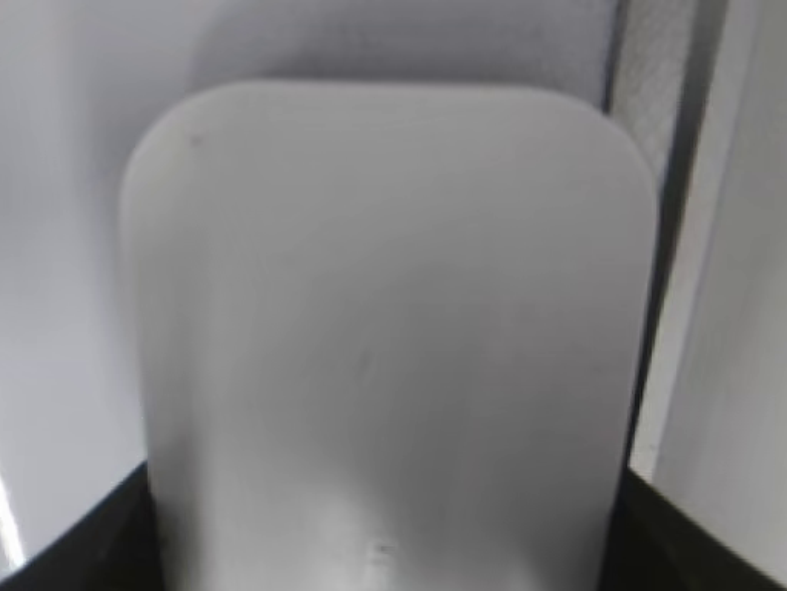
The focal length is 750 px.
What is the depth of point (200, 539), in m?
0.101
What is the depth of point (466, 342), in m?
0.093
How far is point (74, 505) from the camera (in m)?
0.156
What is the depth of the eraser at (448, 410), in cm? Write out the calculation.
Real size ≈ 6.1 cm
Endpoints: (145, 410), (627, 410)
Size in the image = 627 − 145 = 482 px
Depth = focal length × real size ÷ size in the image = 750 × 6.1 ÷ 482 = 9.5 cm
